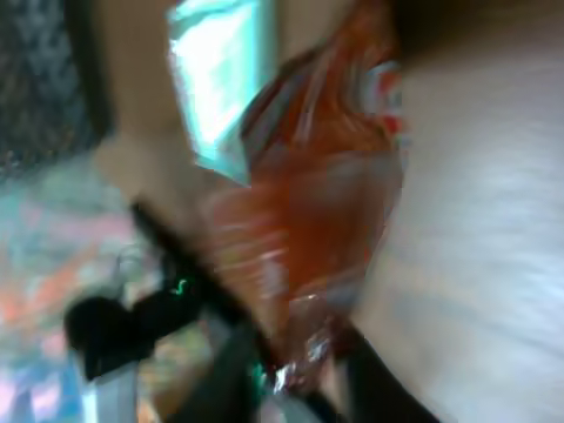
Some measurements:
(1) Answer this for the image: pixel (25, 308) closer to the camera than pixel (101, 24)? (yes/no)
Solution: no
(2) Is pixel (507, 139) more in the foreground than pixel (427, 313)? (yes/no)
Solution: yes
(3) How far is pixel (4, 357) from me, looking through this camera?
Solution: 105.8 cm
(4) dist pixel (427, 313) to pixel (4, 357)?
Solution: 125.2 cm
(5) please estimate depth for pixel (229, 335)
Solution: 42.2 cm
(6) For this image, determine the depth of pixel (487, 116).
Solution: 14.8 cm
(7) So how far is pixel (229, 335) from pixel (25, 308)?
Solution: 88.6 cm
(8) Estimate the real-world distance between pixel (101, 24) and pixel (507, 139).
Solution: 43.3 cm
